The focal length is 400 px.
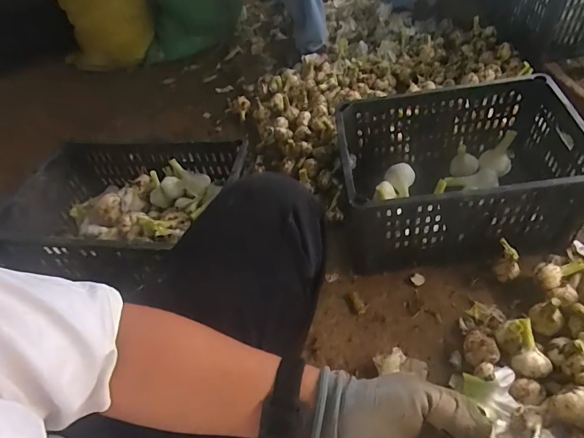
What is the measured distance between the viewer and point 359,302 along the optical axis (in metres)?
0.797

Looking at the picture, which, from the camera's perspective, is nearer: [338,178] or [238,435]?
[238,435]

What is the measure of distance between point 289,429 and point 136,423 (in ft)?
0.437

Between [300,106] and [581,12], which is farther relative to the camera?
[300,106]

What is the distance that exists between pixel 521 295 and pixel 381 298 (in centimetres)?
26.9

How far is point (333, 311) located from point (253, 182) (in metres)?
0.445

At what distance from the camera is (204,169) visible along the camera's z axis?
3.083ft

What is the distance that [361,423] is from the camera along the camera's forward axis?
310 mm

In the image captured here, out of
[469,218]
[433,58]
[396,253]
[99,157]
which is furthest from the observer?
[433,58]

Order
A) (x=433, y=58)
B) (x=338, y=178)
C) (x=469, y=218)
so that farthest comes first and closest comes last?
(x=433, y=58)
(x=338, y=178)
(x=469, y=218)

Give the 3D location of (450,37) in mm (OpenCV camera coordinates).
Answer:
(624, -716, 1537)

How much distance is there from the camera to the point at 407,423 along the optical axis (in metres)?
0.300

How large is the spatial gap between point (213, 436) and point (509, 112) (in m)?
0.895

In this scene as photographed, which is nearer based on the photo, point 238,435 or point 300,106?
point 238,435

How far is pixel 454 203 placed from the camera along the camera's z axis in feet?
2.272

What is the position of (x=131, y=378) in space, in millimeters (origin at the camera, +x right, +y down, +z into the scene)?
(-124, 124, 324)

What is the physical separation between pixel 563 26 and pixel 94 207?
125.5 cm

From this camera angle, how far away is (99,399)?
1.055 feet

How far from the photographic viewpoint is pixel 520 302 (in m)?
0.742

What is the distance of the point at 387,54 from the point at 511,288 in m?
0.991

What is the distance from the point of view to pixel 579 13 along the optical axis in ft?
3.279

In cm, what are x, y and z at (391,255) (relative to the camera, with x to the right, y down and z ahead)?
(21.1, 7.8, 83.5)

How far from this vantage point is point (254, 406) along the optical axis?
33.3cm
